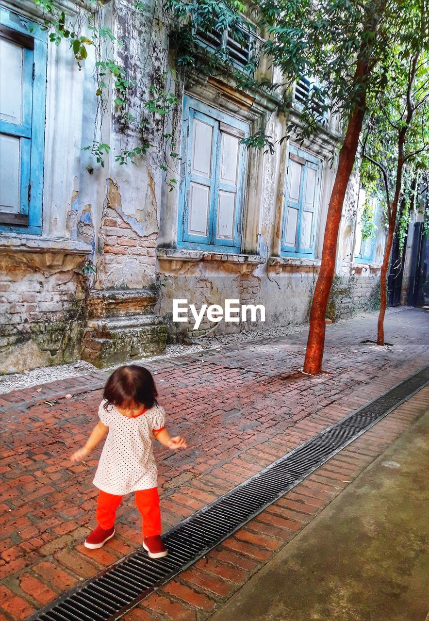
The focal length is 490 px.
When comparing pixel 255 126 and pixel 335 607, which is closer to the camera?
pixel 335 607

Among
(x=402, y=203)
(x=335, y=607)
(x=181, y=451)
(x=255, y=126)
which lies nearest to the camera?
(x=335, y=607)

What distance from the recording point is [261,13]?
792 centimetres

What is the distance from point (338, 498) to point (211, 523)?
2.86 feet

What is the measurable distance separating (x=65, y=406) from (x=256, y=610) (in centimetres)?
290

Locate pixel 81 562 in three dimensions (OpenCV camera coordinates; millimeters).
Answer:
(-656, 1243, 2396)

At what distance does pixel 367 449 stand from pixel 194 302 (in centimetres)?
420

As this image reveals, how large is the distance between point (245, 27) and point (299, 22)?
5.83 feet

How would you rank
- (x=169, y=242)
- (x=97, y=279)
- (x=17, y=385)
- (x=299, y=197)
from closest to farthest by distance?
(x=17, y=385) < (x=97, y=279) < (x=169, y=242) < (x=299, y=197)

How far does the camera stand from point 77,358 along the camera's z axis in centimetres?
586

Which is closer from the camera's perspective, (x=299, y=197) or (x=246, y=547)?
(x=246, y=547)

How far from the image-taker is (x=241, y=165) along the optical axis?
8727 mm

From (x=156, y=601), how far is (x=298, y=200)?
372 inches

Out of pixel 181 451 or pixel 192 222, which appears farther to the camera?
pixel 192 222

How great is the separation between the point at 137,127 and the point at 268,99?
3689 mm

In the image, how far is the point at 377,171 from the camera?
40.5 feet

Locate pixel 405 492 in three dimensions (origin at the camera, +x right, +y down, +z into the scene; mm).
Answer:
(1277, 1219, 3244)

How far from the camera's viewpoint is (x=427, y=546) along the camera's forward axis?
2631 mm

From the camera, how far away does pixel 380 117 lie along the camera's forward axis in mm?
8578

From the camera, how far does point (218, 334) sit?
8.34m

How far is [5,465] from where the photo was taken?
3.30 m

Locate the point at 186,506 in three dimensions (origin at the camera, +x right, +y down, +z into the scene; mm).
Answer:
(-175, 1212, 2994)

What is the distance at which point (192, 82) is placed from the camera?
23.4 feet
